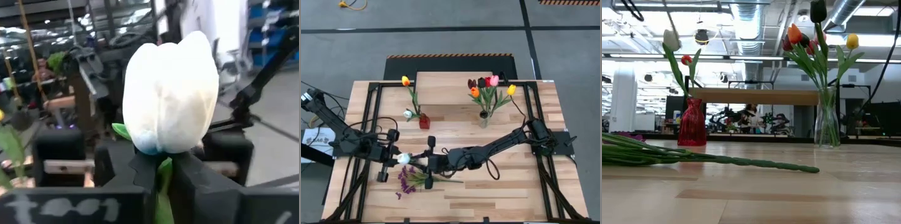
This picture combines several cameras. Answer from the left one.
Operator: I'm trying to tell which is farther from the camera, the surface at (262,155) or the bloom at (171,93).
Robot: The surface at (262,155).
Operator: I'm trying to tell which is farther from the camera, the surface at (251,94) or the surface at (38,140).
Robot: The surface at (251,94).
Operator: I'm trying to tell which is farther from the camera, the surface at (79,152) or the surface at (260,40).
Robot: The surface at (260,40).
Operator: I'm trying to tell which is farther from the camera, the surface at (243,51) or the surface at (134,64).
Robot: The surface at (243,51).
